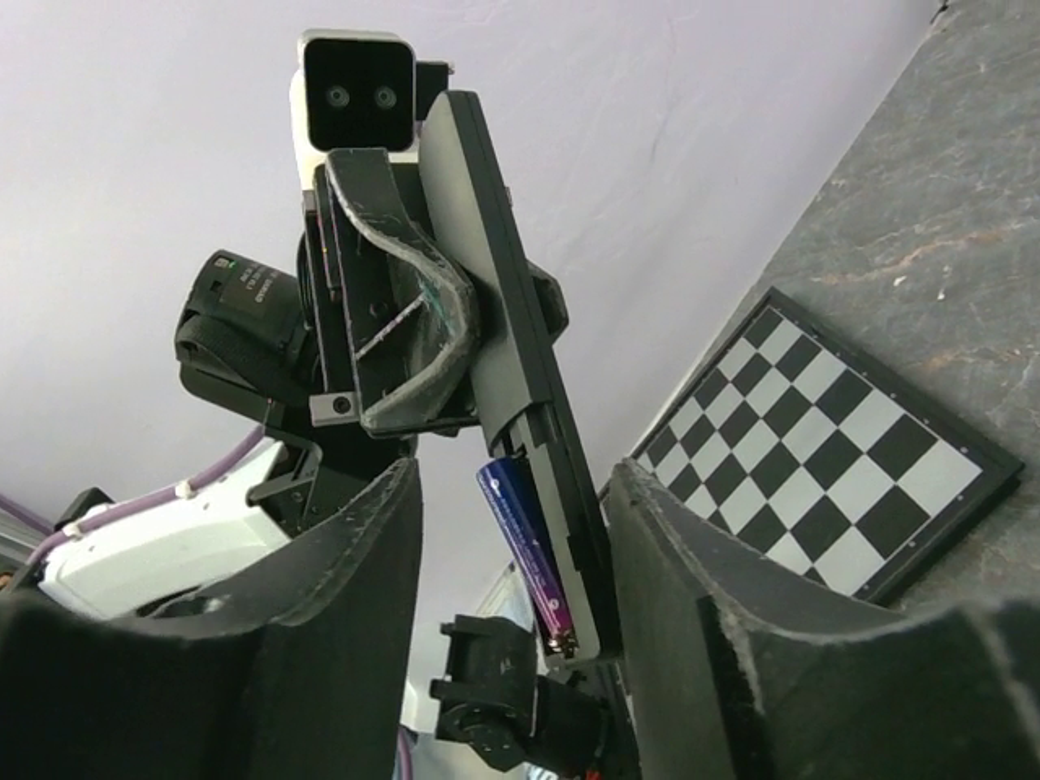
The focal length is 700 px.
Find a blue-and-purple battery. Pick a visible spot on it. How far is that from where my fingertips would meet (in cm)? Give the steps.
Where the fingertips would meet: at (515, 471), depth ~ 15.0 cm
Blue-and-purple battery: at (509, 494), depth ~ 16.1 cm
Forward = object depth - fingertip depth = 16.1 - 15.0 = 1.1 cm
Right of the fingertips ~ -0.2 cm
Down from the fingertips ~ 0.7 cm
Total distance = sqrt(forward**2 + right**2 + down**2) = sqrt(1.1**2 + (-0.2)**2 + 0.7**2) = 1.3 cm
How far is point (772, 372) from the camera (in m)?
0.57
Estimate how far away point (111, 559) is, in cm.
40.6
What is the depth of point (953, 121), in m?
0.57
